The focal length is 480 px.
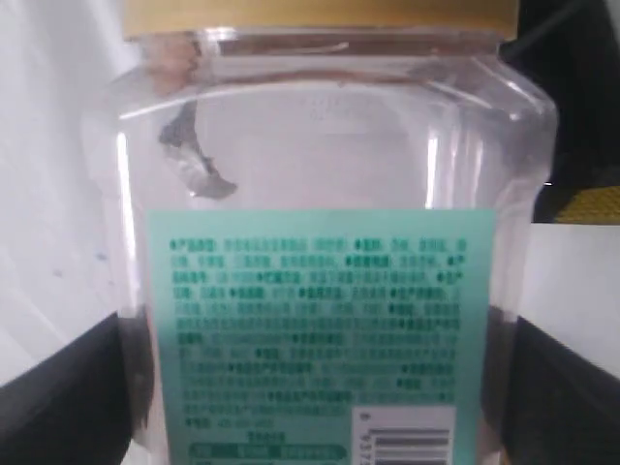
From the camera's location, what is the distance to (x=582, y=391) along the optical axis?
7.8 cm

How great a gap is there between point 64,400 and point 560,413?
3.34 inches

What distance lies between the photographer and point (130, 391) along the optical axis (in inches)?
4.15

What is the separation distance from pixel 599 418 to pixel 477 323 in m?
0.021

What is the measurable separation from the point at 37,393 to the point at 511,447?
0.093m

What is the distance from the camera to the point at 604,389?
0.259 feet

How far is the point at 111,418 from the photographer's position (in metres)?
0.098

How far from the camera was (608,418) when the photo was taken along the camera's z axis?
70mm

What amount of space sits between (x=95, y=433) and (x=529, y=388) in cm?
8.4

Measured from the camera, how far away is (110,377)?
9.7cm

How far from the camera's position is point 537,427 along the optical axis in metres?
0.092

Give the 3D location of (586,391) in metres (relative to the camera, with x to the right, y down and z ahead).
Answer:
(0.045, 0.029, 0.078)

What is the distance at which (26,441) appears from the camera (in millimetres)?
70

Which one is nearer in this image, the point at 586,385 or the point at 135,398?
the point at 586,385

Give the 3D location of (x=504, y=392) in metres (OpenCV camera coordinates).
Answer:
(0.042, 0.039, 0.103)
